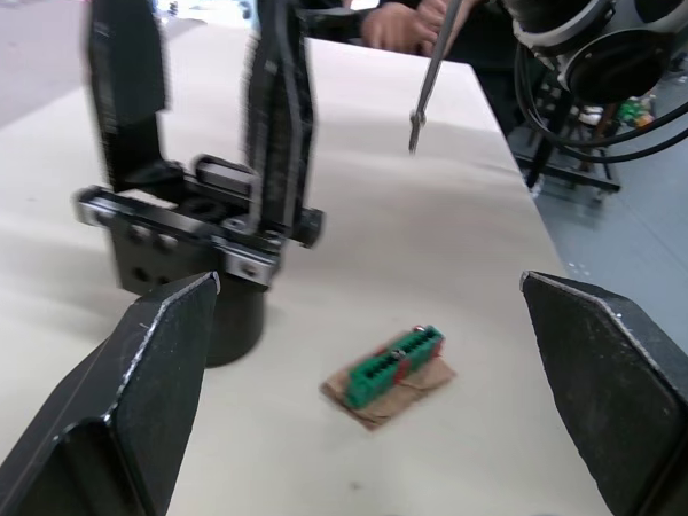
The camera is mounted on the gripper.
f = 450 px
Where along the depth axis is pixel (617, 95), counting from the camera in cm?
30.7 centimeters.
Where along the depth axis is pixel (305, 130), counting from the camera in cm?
13.8 centimeters.
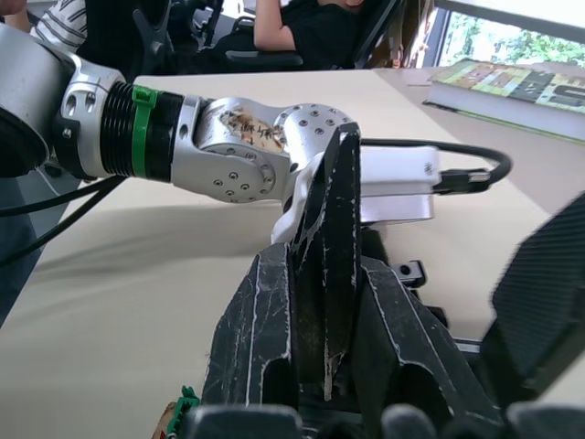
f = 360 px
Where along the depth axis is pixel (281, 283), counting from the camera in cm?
7.1 centimeters.
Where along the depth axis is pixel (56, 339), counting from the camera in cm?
19.7 centimeters.
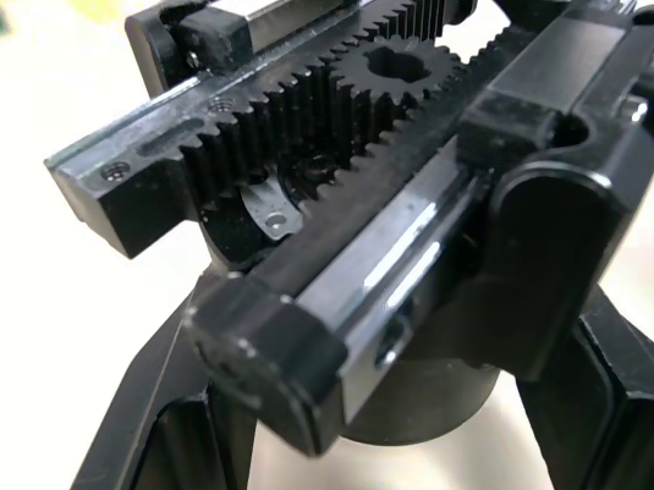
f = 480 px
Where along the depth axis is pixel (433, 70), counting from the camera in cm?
6.2 centimeters.
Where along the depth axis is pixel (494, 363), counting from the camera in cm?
6.1 centimeters.
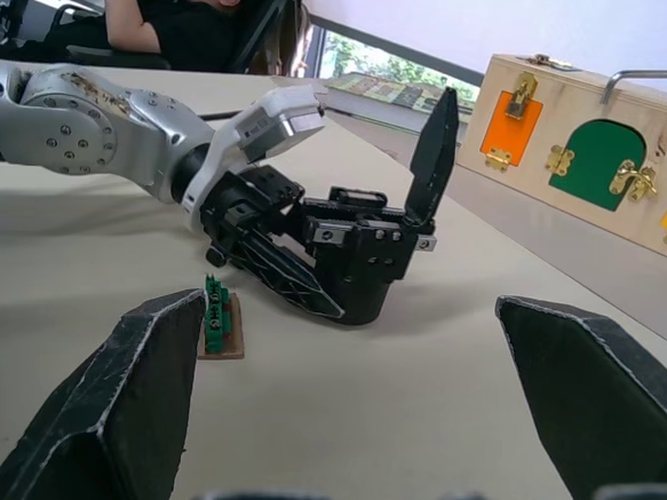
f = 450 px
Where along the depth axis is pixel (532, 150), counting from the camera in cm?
49.0 centimeters.
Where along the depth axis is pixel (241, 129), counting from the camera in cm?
24.6 centimeters.
